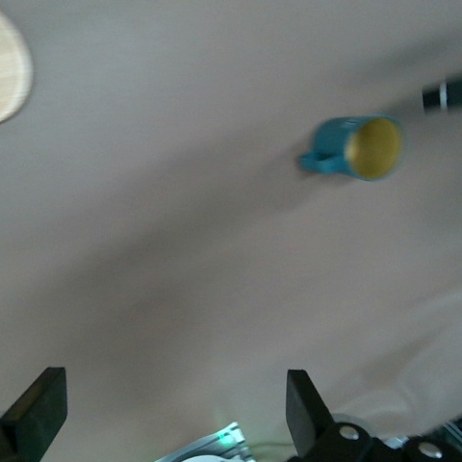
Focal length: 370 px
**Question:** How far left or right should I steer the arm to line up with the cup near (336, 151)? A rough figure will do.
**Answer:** right 7in

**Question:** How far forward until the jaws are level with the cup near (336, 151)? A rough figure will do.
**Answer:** 13in

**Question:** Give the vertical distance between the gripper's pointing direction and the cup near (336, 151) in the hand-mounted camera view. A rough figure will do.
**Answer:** up 6in

